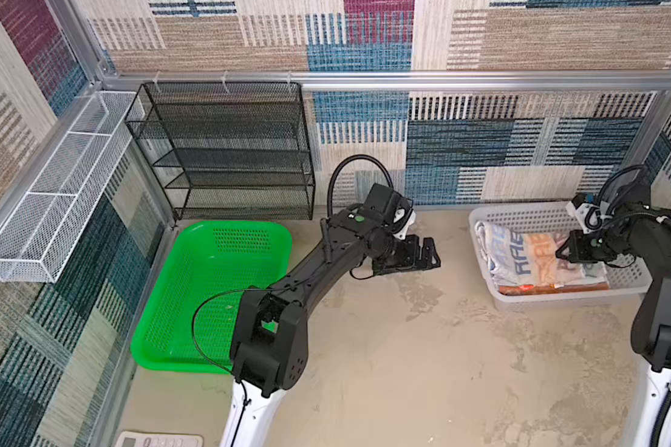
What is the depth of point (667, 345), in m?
0.61
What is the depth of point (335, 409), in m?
0.89
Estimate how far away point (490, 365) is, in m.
0.95
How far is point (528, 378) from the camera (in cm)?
92.9
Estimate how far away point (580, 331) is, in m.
1.00
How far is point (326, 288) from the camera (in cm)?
68.2
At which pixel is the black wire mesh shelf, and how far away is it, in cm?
(262, 166), 115.6 cm
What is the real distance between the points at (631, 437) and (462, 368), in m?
0.35
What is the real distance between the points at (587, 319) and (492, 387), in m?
0.28
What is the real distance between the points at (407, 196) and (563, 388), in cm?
60.7
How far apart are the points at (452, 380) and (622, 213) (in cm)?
44.5
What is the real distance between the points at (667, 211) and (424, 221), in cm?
56.1
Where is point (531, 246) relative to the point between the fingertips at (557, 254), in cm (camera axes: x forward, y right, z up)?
1.1, -5.7, 1.7
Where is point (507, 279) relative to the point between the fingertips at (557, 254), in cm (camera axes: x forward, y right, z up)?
-4.5, -12.5, -5.5
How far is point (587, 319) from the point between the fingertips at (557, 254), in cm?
15.7
